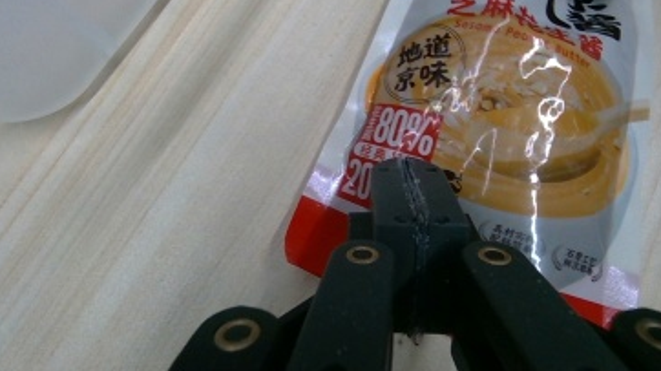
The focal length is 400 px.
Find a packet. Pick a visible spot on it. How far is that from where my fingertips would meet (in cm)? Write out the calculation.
Where the fingertips would meet: at (402, 192), depth ≈ 11.4 cm
Packet: at (495, 94), depth ≈ 10.5 cm
Ahead = object depth − fingertip depth = 10.5 − 11.4 = -0.9 cm
Right of the fingertips ≈ 2.4 cm
Down from the fingertips ≈ -2.7 cm
Total distance = √(ahead² + right² + down²) = √((-0.9)² + 2.4² + (-2.7)²) = 3.7 cm
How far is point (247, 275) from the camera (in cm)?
11.0
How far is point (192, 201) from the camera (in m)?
0.114
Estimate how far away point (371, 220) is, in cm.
8.4
